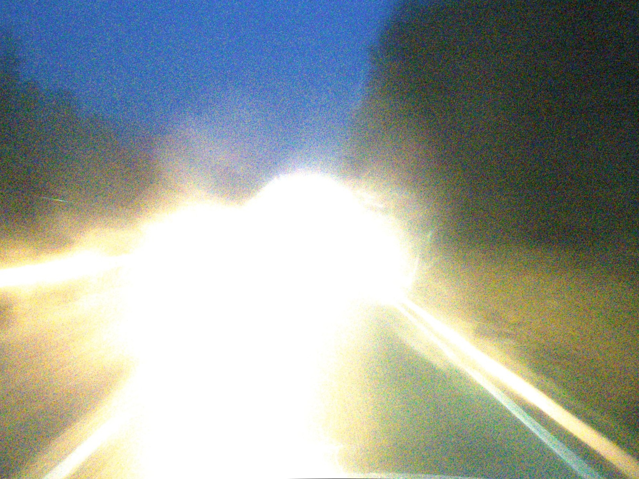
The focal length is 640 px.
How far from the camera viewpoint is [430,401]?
617cm

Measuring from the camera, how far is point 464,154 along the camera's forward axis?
28609 millimetres

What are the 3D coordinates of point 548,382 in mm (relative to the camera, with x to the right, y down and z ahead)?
(2338, 1395, 6525)

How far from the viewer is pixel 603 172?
13598 millimetres

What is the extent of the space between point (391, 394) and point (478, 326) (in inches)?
189

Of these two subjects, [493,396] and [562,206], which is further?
[562,206]

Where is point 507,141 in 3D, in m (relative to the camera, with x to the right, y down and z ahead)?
(6.44, -3.21, 21.91)

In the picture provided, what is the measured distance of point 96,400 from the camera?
598 cm

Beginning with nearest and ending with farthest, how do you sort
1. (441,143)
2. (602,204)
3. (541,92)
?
(602,204) → (541,92) → (441,143)

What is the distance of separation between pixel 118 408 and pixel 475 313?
8190mm

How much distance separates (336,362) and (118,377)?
2525 millimetres

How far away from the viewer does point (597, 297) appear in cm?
1030

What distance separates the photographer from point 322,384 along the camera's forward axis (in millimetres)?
6678

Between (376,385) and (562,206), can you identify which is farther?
(562,206)

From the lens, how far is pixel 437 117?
28588mm

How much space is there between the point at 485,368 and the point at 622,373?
1482mm

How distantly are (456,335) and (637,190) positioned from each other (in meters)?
4.85

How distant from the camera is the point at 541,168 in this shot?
17.8 m

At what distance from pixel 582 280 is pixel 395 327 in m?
3.74

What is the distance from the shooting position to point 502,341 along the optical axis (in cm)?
898

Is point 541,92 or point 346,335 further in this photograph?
point 541,92

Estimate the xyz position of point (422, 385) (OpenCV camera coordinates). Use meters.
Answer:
(1.07, 1.45, 6.70)

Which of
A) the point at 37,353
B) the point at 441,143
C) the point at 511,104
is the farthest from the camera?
the point at 441,143
